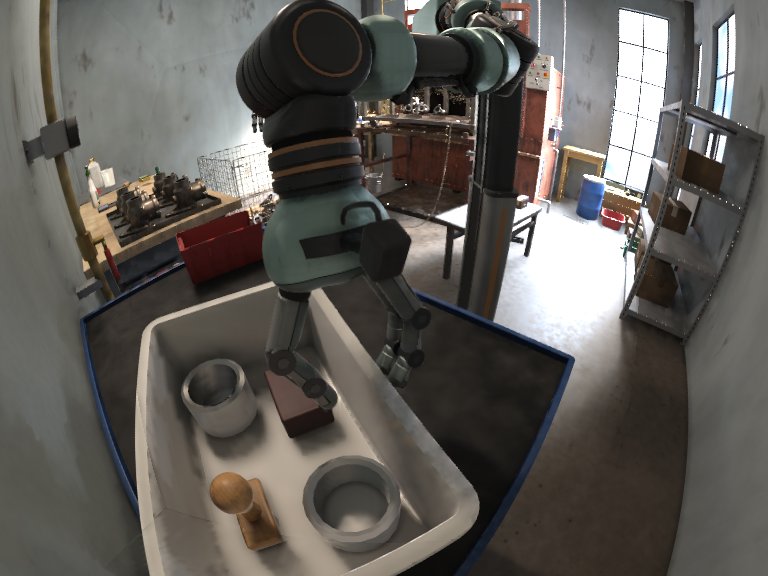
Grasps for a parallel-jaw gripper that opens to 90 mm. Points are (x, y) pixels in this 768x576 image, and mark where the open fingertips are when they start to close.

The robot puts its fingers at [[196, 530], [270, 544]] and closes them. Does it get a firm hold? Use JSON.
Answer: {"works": false, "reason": "misses"}

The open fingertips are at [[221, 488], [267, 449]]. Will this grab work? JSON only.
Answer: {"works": false, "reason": "finger_hits_object"}

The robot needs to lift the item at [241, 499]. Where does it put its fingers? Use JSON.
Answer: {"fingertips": [[217, 524], [262, 479]]}

